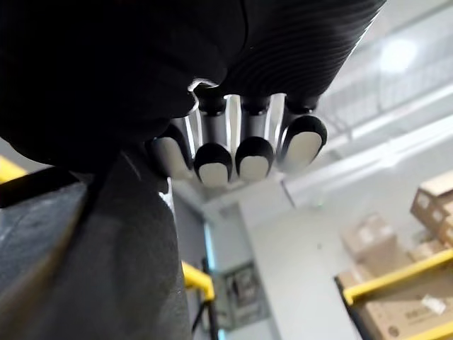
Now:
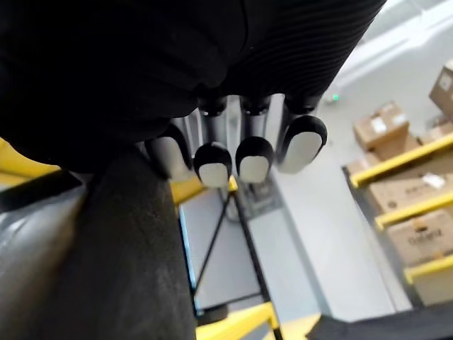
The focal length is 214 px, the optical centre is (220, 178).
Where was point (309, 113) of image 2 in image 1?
on the gripper
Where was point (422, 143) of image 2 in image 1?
[413, 259]
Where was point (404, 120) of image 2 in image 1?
[391, 232]
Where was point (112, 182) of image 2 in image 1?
on the gripper
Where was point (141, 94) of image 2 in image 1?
on the gripper
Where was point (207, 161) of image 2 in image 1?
moved
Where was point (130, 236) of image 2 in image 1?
on the gripper
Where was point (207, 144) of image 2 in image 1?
on the gripper
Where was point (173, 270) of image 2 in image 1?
on the gripper
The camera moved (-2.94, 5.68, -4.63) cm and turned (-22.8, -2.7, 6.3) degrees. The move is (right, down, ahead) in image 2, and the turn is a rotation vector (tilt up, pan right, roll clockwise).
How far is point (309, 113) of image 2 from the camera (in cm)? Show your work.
Same point in image 1: it moves with the camera, so can't triangulate
Depth ≈ 9.6 cm
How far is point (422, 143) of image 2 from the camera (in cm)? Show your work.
Same point in image 1: (413, 259)
Lens distortion: small
Without the rotation = (413, 259) rotated by (22.8, 2.7, -6.3) degrees = (425, 150)
Parallax in y = 150 - 143 = 7 px, too small to triangulate
Depth ≈ 128.1 cm
